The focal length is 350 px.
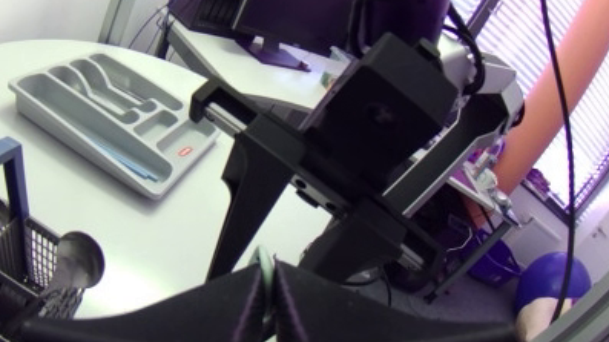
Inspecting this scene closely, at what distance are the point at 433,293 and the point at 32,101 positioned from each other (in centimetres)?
213.7

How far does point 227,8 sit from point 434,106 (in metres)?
1.423

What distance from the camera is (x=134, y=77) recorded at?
689mm

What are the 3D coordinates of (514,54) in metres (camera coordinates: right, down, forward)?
(1.700, -0.924, 2.308)

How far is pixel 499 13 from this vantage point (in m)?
2.164

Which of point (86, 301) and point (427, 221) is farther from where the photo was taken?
point (427, 221)

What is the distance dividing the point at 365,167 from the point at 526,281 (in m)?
2.939

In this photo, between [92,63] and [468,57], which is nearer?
[468,57]

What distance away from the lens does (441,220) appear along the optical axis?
167.8cm

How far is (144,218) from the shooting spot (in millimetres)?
469

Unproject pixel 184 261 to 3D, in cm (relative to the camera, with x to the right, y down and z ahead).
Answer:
(-16.4, 12.6, 45.0)

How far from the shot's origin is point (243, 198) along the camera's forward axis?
14.8 centimetres

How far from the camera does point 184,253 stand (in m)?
0.462

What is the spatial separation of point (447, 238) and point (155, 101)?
59.59 inches

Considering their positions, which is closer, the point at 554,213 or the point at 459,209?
the point at 459,209

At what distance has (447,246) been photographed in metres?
1.670

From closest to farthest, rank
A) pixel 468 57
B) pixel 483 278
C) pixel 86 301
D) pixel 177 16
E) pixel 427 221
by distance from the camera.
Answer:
pixel 468 57 → pixel 86 301 → pixel 177 16 → pixel 427 221 → pixel 483 278

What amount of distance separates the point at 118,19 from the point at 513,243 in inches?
133.98

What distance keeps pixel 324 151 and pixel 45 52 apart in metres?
0.851

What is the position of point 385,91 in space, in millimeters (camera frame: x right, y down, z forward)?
(33, -32, 135)

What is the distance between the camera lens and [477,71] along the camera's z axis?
0.227 meters

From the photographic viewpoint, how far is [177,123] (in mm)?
636

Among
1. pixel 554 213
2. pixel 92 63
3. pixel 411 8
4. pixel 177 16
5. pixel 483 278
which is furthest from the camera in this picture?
pixel 554 213
